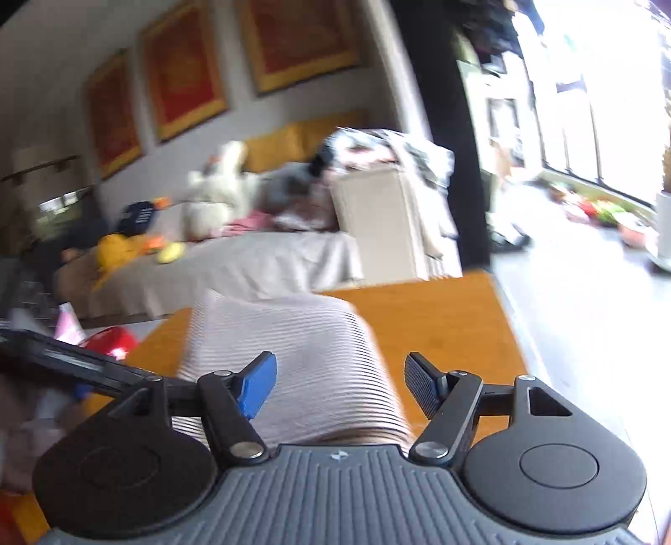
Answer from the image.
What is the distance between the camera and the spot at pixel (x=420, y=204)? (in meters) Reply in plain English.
1.02 metres.
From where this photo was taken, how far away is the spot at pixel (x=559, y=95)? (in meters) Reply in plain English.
Somewhere near 2.16 metres.
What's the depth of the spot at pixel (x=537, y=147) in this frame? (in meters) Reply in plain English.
It's 3.09 metres away.
